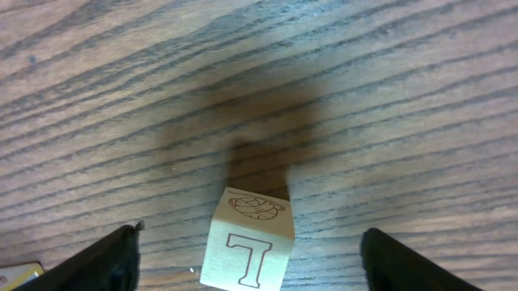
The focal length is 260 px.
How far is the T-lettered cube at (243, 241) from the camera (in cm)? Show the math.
Actual size ≈ 2.9 cm
Opposite edges: (209, 234), (289, 252)
Size in the image = √((289 - 209)² + (252 - 234)²) = 82 px
Depth = focal length × actual size / size in the image = 260 × 2.9 / 82 = 9.2 cm
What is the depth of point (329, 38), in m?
0.104
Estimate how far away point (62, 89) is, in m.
0.116
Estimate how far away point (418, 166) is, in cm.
11.3
